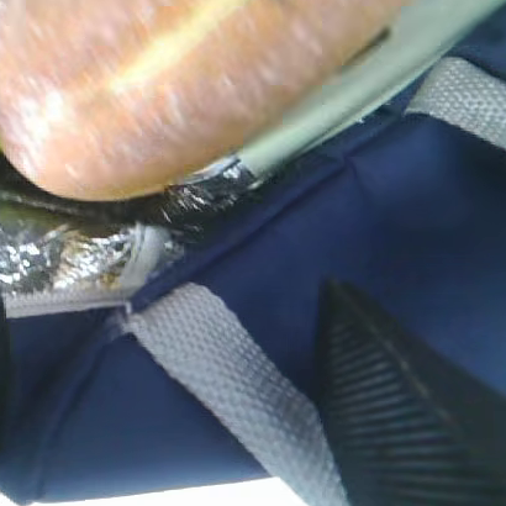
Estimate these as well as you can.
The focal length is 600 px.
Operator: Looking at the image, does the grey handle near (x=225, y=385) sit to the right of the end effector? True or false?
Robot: true
